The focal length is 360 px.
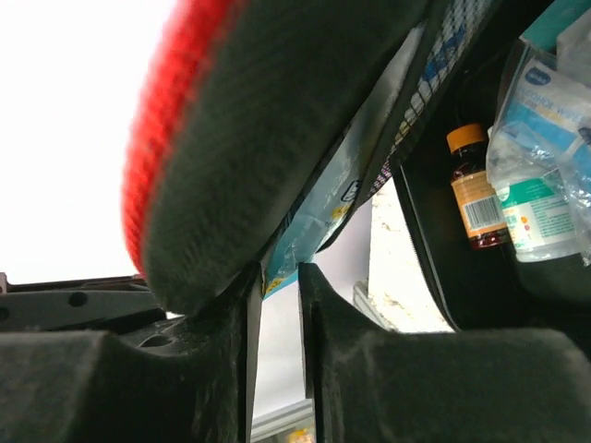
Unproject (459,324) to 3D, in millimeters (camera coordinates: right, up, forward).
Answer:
(133, -83, 297)

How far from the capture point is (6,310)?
0.549 feet

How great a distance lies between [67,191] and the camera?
1.491 feet

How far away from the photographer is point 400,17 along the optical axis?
0.070 metres

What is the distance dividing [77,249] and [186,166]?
506 mm

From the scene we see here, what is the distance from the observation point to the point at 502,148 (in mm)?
241

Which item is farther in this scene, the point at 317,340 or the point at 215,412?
the point at 317,340

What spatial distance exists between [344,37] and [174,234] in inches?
2.14

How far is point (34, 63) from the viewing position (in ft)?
1.255

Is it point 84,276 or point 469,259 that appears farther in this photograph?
point 84,276

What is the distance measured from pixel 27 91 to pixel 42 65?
3.5 cm

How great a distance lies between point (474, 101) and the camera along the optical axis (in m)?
0.323

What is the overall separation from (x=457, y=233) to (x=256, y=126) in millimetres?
287

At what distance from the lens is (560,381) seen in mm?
32

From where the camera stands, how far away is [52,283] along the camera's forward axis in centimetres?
21.1

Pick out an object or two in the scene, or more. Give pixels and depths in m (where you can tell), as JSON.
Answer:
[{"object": "blue packet", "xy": [319, 208]}, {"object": "brown bottle", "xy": [476, 189], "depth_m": 0.290}]

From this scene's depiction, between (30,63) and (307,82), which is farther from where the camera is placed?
(30,63)

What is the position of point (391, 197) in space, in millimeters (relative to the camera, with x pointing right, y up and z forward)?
(130, 36, 498)
